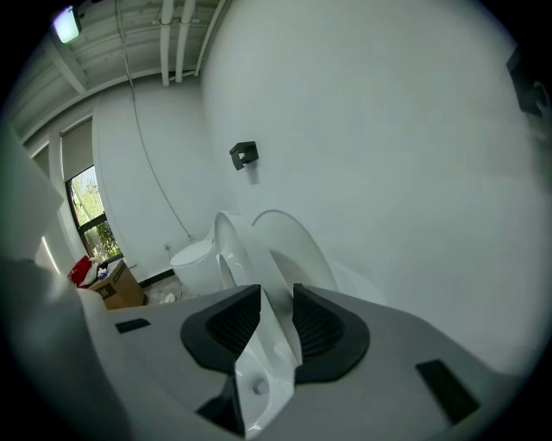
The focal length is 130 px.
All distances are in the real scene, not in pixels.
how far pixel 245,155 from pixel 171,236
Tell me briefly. Around 145.7 cm.
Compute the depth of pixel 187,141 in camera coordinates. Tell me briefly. Roughly 126.6 cm from the viewpoint.
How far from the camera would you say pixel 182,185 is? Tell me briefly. About 135.0 cm from the camera.
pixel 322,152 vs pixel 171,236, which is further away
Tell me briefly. Pixel 171,236 is farther.
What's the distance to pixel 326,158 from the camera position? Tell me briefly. The camera is 37.1 cm from pixel 326,158.
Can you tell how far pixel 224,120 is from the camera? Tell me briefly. Around 84.8 cm.
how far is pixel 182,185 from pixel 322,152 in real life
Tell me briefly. Approximately 162.6 cm.
